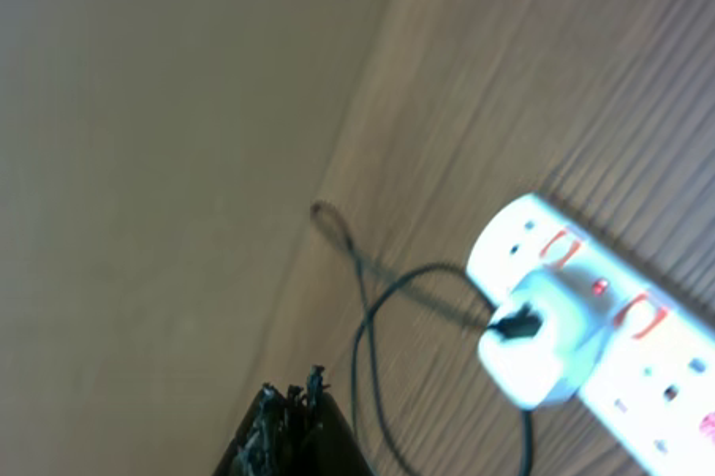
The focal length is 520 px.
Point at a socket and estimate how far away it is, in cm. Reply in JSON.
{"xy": [712, 423], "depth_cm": 21.9}
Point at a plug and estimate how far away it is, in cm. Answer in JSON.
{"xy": [543, 340], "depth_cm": 25.8}
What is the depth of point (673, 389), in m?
0.233
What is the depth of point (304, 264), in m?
0.621
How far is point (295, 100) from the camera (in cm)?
52.2
